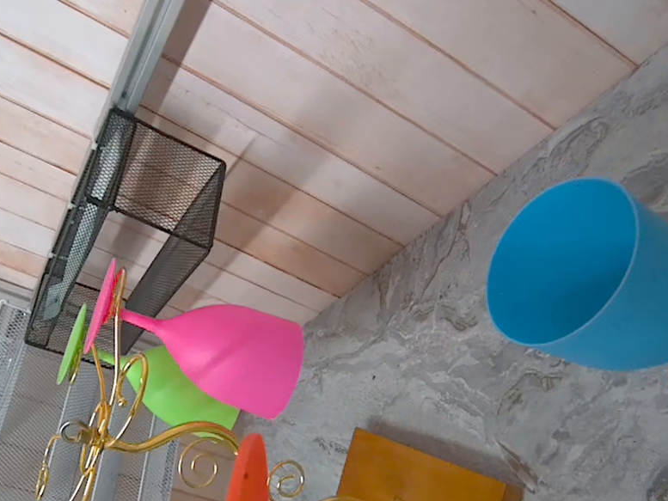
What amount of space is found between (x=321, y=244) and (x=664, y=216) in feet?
1.273

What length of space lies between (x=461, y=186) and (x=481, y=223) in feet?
0.218

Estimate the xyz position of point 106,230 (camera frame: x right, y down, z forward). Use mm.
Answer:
(-320, -27, 765)

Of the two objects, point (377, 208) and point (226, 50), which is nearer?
point (226, 50)

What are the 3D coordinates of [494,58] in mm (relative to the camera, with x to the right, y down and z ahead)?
(135, -158, 584)

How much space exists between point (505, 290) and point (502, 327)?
0.095ft

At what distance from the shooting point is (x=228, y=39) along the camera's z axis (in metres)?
0.565

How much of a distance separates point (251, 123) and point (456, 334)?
29.9cm

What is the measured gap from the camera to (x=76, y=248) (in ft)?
1.970

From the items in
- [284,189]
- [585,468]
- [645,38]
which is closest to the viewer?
[585,468]

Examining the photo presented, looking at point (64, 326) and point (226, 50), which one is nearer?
point (226, 50)

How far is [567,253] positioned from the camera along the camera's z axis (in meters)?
0.367

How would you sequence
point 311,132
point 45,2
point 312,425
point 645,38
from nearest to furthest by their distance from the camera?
1. point 45,2
2. point 645,38
3. point 311,132
4. point 312,425

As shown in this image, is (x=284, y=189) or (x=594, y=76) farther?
(x=284, y=189)

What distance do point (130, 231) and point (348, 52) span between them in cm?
37.4

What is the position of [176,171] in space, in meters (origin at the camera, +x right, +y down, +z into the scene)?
(-0.195, -0.089, 0.688)

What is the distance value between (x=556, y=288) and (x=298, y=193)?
1.298 feet

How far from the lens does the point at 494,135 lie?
64.7cm

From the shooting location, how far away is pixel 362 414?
688 millimetres

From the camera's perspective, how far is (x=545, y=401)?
49.8cm

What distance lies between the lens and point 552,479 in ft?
1.524

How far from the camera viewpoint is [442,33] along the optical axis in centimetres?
56.7

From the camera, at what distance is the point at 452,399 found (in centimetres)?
58.3
